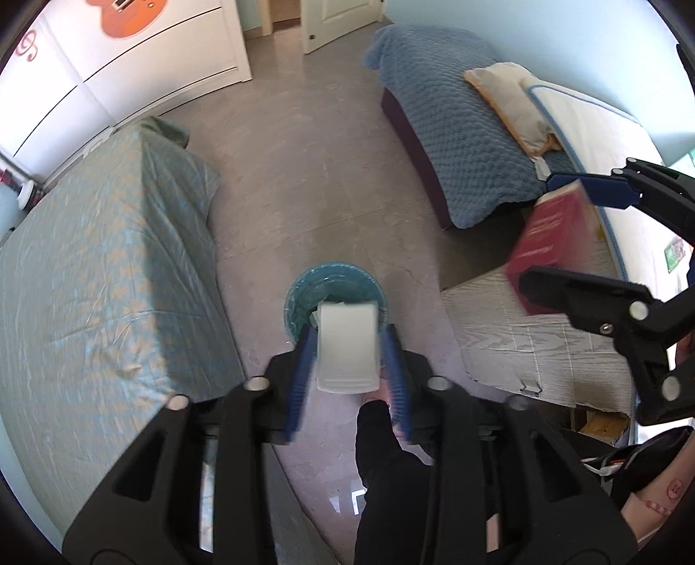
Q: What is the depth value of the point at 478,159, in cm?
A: roughly 58.3 cm
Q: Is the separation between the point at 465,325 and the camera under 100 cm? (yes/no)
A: yes
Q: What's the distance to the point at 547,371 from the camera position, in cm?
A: roughly 42.8 cm
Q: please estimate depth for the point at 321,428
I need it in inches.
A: roughly 31.0 in
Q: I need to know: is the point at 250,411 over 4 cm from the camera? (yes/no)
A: yes
